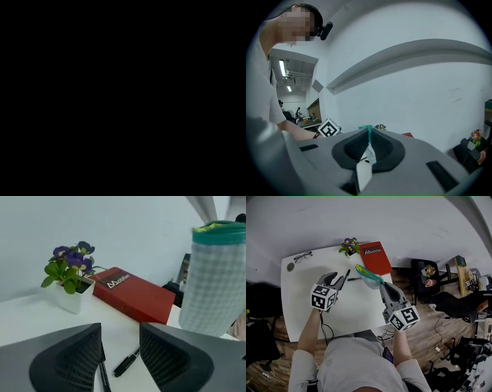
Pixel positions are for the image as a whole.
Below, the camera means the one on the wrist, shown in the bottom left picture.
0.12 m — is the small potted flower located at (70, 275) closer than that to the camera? No.
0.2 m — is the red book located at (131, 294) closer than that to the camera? No.
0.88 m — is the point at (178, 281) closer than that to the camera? No.
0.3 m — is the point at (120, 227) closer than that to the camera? No.
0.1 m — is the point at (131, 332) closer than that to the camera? No.
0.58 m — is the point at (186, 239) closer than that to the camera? No.
